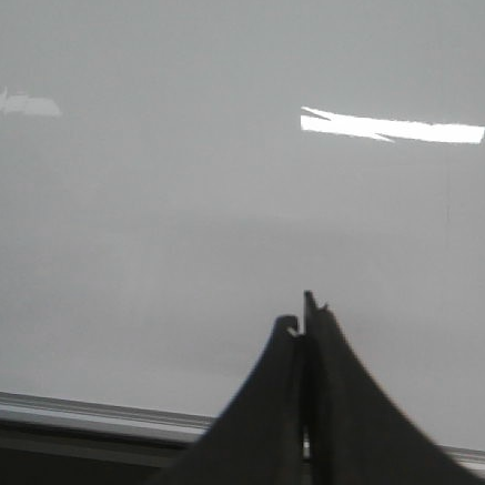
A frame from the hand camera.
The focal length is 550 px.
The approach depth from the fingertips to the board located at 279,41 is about 26.4 centimetres.
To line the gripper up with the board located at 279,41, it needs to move 1.6 centimetres to the left.
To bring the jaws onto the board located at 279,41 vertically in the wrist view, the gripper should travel 4.7 centimetres up.
